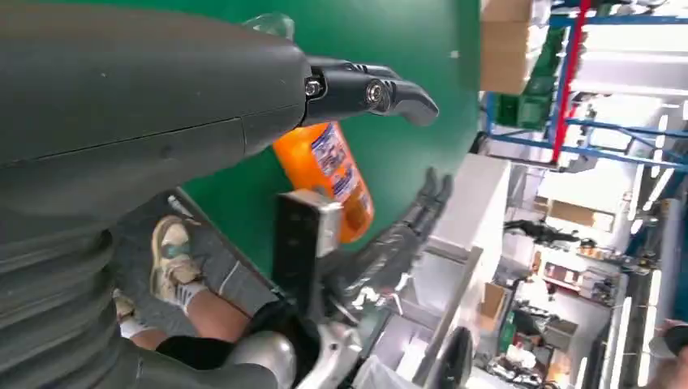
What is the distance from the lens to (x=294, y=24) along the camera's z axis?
37.2 cm

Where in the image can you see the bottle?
(328, 170)

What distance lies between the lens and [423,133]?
742mm

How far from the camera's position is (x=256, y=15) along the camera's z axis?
0.332m

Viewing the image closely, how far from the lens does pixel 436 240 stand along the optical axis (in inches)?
60.66
